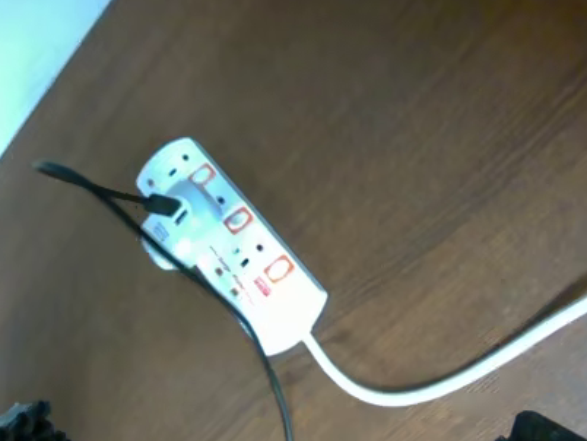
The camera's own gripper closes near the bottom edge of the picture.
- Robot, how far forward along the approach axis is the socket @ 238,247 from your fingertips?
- 28.2 centimeters
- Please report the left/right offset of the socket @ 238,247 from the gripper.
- left by 3.9 centimeters
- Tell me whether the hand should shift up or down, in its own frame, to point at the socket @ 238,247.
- down
